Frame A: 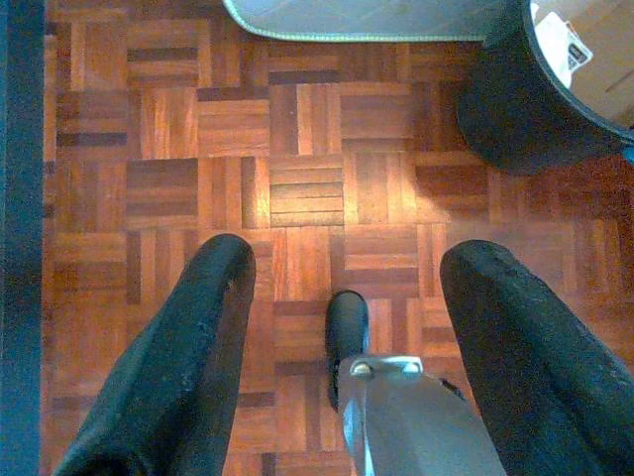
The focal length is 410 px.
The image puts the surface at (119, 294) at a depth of 64.2cm.
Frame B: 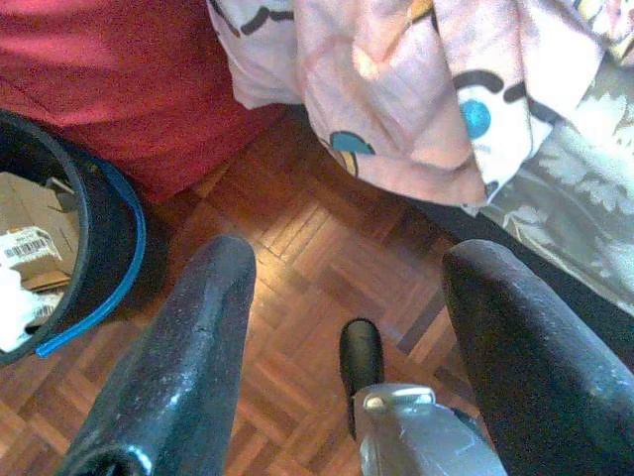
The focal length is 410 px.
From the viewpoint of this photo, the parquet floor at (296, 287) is 66.0cm away.
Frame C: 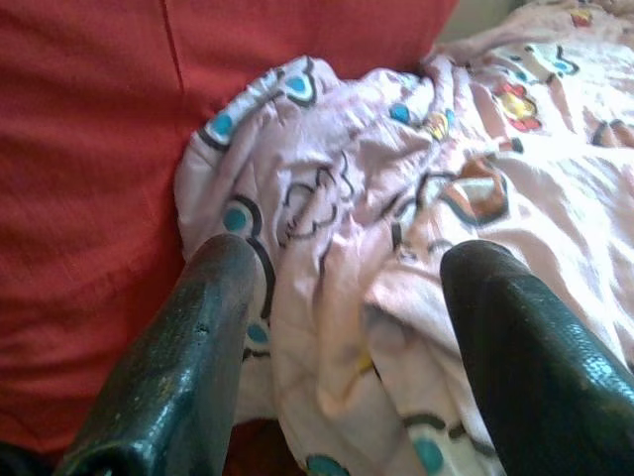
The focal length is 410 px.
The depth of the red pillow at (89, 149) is 27.5cm.
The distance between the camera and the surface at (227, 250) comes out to 9.5cm.
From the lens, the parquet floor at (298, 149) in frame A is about 66.3cm away.
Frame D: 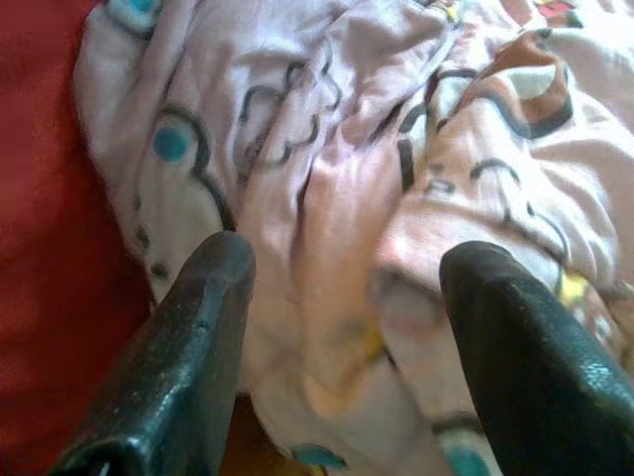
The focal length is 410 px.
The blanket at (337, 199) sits 23.1cm from the camera.
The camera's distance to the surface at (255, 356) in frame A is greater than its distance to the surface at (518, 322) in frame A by 57.0cm.
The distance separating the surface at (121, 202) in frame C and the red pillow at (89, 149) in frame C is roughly 6.3cm.
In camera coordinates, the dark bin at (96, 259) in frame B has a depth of 39.9cm.
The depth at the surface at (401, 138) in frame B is 31.7cm.
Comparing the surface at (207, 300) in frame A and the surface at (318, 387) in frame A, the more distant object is the surface at (318, 387) in frame A.
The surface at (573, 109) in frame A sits 39.6cm from the camera.
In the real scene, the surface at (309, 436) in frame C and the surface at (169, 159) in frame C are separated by 28.4cm, point to point.
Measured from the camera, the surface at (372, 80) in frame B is 26.3cm away.
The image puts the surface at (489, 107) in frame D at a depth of 19.8cm.
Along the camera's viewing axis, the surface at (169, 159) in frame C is 36.1cm out.
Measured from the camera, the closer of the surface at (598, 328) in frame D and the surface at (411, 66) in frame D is the surface at (598, 328) in frame D.
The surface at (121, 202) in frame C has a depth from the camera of 33.0cm.
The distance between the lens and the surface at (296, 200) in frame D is 24.1cm.
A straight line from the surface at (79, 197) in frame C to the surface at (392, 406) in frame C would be 27.7cm long.
